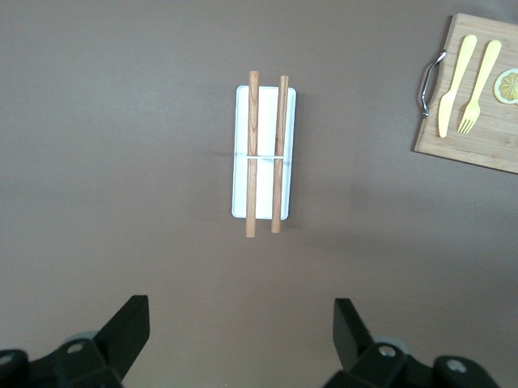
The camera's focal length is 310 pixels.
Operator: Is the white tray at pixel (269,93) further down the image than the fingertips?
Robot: No.
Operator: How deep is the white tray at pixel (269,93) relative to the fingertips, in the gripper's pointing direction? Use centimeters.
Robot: 38.9 cm.
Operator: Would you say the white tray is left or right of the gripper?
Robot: Right.
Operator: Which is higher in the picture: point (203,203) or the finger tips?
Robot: Point (203,203).
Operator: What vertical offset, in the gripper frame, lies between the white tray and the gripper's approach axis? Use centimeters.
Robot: 20.7 cm up.
